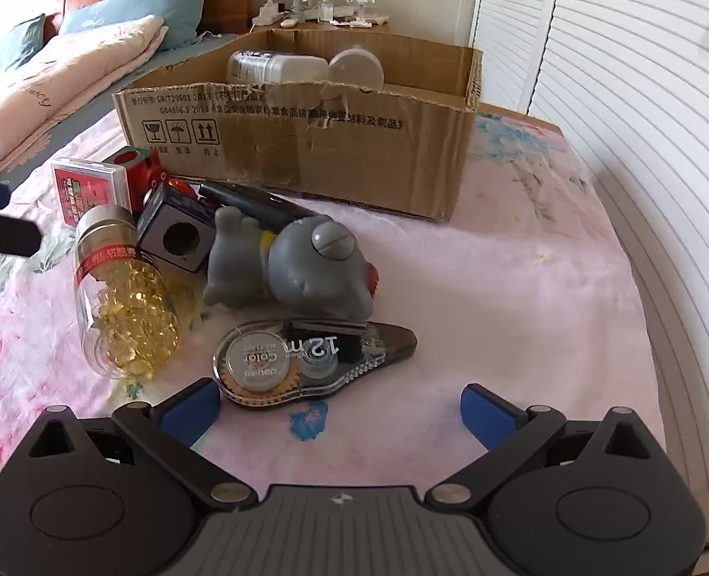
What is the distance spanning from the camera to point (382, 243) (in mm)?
212

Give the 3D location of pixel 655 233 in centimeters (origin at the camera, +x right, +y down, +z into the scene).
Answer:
(33.7, -6.3, 31.6)

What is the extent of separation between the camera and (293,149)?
210 mm

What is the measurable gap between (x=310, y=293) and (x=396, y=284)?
6.9cm

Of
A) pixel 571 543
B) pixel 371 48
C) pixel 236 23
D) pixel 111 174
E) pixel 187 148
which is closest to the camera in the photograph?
pixel 571 543

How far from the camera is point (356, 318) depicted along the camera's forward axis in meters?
0.15

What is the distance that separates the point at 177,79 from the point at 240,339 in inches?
10.07

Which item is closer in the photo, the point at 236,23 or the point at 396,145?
the point at 396,145

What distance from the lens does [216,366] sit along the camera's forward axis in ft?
0.47

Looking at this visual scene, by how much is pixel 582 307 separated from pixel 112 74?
1.10 m

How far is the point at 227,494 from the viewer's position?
0.05 meters

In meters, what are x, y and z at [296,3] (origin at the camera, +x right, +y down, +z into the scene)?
(-0.191, -0.985, 1.010)

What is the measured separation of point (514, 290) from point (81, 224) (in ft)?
0.78

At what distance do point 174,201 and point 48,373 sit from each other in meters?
0.11

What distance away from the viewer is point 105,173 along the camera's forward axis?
171 millimetres

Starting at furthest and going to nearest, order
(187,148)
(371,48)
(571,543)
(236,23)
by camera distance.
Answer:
(236,23) → (371,48) → (187,148) → (571,543)

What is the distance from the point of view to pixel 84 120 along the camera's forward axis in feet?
1.88

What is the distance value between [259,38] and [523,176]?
1.058 ft

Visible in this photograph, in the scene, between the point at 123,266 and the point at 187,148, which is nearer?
the point at 123,266

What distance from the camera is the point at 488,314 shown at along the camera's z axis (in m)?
0.18

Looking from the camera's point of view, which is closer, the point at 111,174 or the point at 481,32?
the point at 111,174

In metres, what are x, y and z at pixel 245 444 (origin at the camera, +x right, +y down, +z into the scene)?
(-0.042, 0.061, 0.133)

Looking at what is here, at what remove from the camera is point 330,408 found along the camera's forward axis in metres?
0.15
